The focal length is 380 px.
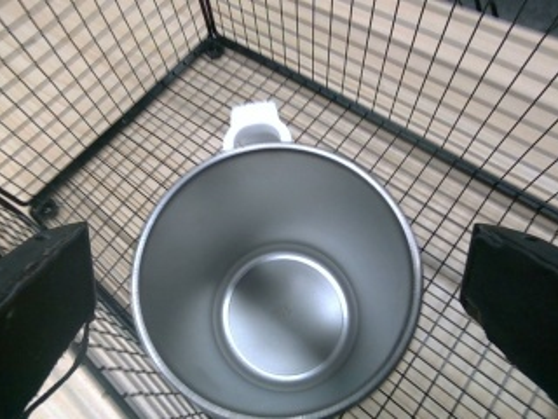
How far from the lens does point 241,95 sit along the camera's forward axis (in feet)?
0.929

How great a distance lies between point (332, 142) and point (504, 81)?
123 mm

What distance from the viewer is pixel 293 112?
0.273 m

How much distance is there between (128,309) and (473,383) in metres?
0.189

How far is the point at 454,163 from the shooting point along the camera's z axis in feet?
0.797

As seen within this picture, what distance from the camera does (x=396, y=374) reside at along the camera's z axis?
7.84 inches

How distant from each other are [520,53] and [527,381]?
21.4 cm

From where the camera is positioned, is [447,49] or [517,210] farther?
[447,49]

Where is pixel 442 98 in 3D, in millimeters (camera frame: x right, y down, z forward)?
(109, -75, 266)

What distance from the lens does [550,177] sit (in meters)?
0.237

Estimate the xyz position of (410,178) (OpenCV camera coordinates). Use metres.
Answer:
(0.081, -0.019, 0.243)

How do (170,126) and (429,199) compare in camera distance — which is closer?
(429,199)

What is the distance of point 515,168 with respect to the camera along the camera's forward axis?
9.45 inches

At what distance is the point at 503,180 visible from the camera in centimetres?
23.6

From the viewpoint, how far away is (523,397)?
0.627 ft

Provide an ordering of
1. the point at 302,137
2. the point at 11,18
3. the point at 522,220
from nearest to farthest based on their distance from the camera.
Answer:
the point at 522,220 → the point at 302,137 → the point at 11,18

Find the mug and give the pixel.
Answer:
(276, 280)
